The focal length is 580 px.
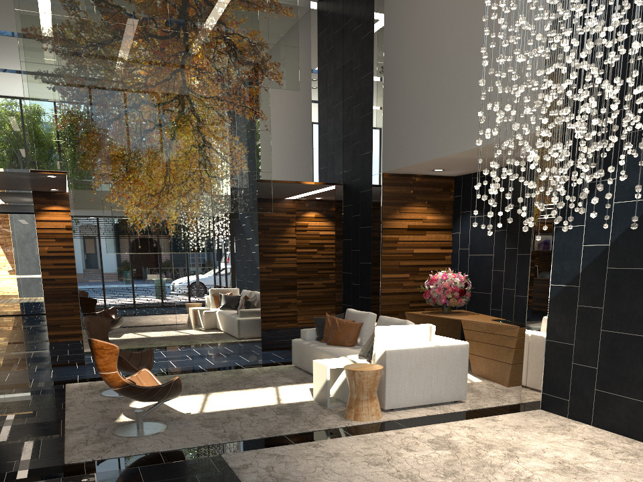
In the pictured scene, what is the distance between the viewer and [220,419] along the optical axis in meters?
5.55

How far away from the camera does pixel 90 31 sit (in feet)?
26.4

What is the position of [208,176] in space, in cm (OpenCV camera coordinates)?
(-158, -86, 855)

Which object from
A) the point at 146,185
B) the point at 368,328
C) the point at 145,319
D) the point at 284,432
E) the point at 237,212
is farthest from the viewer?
the point at 237,212

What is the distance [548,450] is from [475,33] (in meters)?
4.78

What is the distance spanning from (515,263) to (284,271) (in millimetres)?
5978

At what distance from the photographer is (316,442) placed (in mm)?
4806

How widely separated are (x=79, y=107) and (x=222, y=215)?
2.53 m

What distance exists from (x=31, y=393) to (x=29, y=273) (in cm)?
1090

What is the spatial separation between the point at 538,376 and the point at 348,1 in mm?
6918

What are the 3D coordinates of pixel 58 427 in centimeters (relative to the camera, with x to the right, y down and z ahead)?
(-255, 176, 534)

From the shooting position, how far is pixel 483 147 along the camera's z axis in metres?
7.12

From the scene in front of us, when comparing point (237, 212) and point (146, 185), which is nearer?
point (146, 185)

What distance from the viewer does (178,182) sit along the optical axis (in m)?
8.39

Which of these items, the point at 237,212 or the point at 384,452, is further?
the point at 237,212

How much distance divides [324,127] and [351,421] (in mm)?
5991

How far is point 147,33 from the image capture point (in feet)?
27.3

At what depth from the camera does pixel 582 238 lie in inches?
219

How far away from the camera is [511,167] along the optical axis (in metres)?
8.43

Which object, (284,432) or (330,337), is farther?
(330,337)

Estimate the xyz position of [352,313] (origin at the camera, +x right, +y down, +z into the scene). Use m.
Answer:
(0.43, 0.98, 7.98)

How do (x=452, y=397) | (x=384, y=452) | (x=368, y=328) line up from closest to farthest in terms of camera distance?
(x=384, y=452) < (x=452, y=397) < (x=368, y=328)

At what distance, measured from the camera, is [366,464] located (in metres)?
4.25
